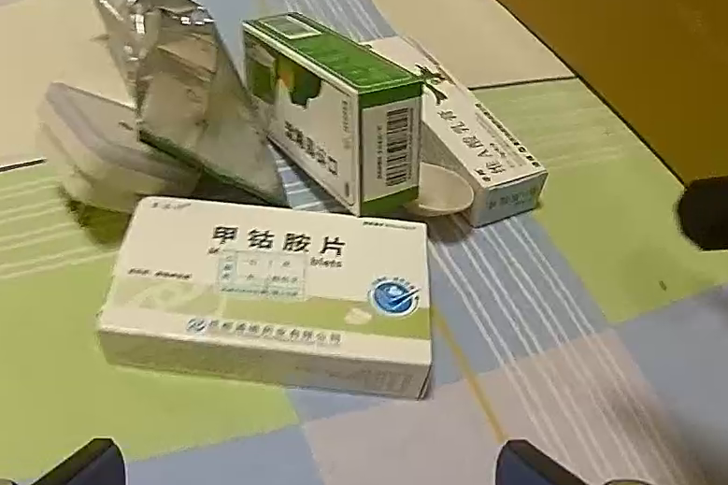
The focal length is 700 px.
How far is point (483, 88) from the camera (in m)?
0.381
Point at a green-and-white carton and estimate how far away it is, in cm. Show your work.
Pixel: (229, 291)
Endpoints: (112, 279), (430, 311)
Apparent size = sqrt((430 - 112)**2 + (311 - 279)**2) = 320 px
True size ~ 11.5 cm
Distance = focal length * true size / apparent size = 700 * 11.5 / 320 = 25.2 cm
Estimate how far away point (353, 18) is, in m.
0.416
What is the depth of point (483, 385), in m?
0.258
